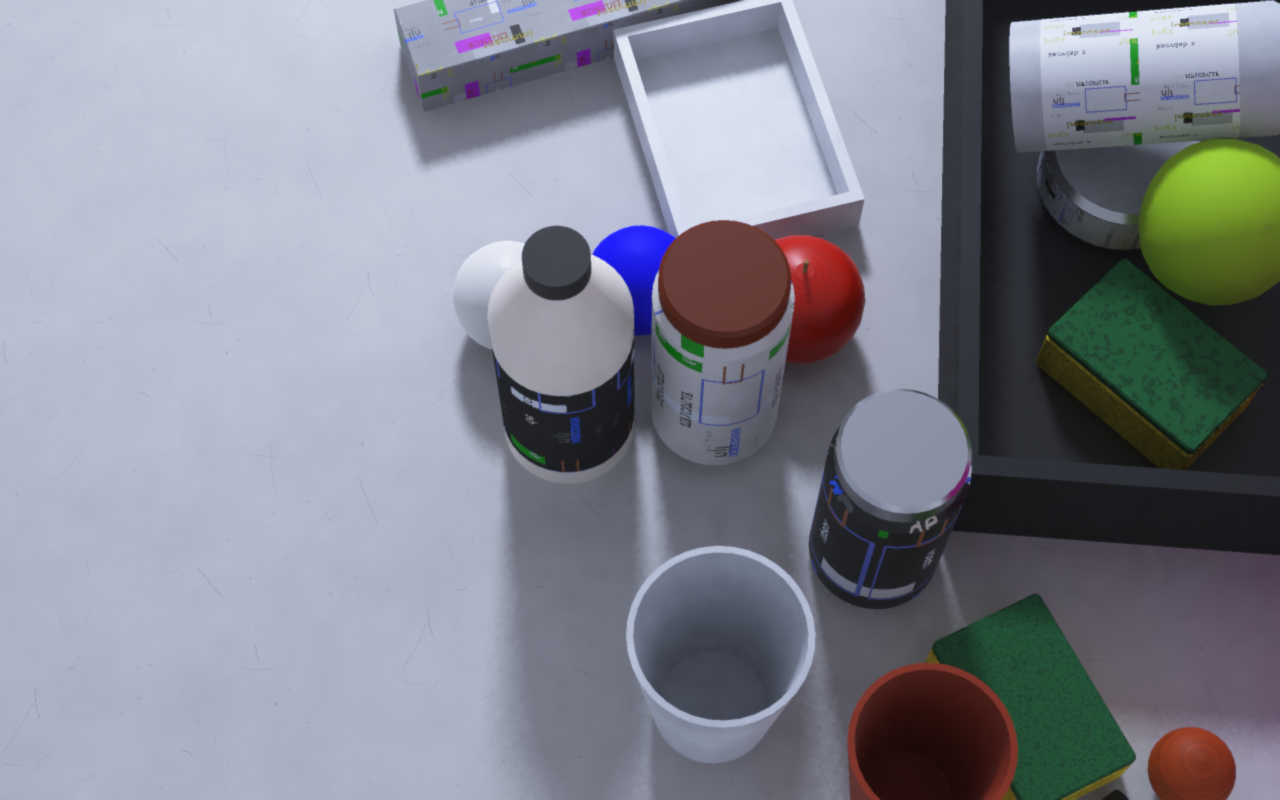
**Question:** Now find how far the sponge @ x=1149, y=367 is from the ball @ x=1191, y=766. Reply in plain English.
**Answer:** About 20.0 centimetres, straight-line.

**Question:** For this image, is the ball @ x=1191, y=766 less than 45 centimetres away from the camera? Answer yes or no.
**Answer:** No.

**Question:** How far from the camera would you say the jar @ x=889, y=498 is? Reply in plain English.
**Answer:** It's roughly 86.1 centimetres from the lens.

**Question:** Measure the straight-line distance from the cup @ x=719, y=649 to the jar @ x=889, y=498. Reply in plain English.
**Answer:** roughly 14.5 centimetres

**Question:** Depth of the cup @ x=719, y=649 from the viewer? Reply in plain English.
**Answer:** Around 96.1 centimetres.

